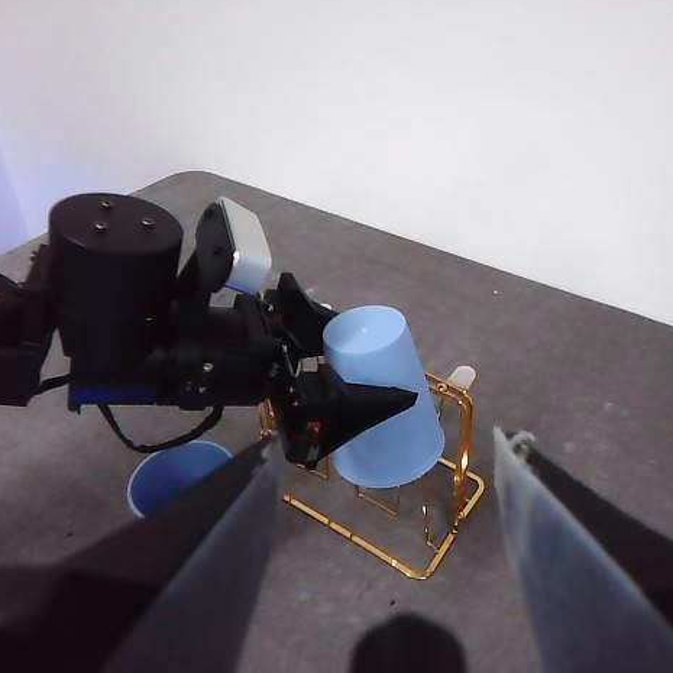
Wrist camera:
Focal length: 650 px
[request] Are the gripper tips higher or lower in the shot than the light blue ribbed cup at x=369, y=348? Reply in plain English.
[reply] The gripper tips are lower in the shot.
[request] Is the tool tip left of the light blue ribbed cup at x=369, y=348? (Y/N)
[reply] N
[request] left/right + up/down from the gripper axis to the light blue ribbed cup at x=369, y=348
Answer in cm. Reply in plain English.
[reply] The alignment correction needed for the light blue ribbed cup at x=369, y=348 in gripper coordinates is 1.8 centimeters to the left and 8.3 centimeters down.
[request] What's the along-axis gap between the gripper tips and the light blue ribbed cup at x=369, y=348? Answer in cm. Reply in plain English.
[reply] The approach depth from the fingertips to the light blue ribbed cup at x=369, y=348 is about 25.4 centimeters.
